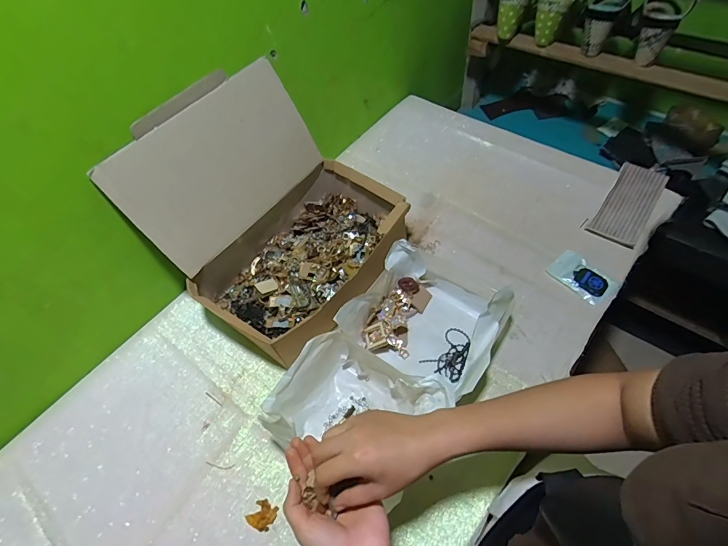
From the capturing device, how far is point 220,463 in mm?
542

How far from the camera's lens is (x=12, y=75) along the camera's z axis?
0.398m

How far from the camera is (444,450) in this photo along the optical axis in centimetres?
35.3

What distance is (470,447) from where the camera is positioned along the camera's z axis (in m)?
0.354

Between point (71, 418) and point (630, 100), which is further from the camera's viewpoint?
point (630, 100)

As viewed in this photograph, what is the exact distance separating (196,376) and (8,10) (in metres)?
0.490

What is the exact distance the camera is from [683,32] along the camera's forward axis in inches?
29.43

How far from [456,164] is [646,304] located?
0.731 metres

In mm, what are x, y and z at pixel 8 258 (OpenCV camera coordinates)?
(-434, -18, 473)

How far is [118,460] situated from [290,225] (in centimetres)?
45.1

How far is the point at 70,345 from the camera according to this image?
56.9 centimetres

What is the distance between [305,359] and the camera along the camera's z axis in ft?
1.718

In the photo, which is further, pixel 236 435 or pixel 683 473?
pixel 236 435

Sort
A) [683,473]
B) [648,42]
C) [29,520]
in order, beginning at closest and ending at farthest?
[683,473] < [29,520] < [648,42]

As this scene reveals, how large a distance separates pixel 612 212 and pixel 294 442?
2.134 feet

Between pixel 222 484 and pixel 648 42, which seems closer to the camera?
pixel 222 484

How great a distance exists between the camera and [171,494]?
52.5 cm

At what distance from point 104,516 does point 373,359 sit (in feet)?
1.360

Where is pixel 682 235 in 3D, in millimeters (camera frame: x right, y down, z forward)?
(625, -73, 763)

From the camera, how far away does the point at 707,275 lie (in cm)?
77.3

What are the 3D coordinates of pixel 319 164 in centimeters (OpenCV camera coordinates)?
(-7.9, -19.3, 68.7)

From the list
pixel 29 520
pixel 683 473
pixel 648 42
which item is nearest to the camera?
pixel 683 473

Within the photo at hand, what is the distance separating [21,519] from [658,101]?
57.58 inches
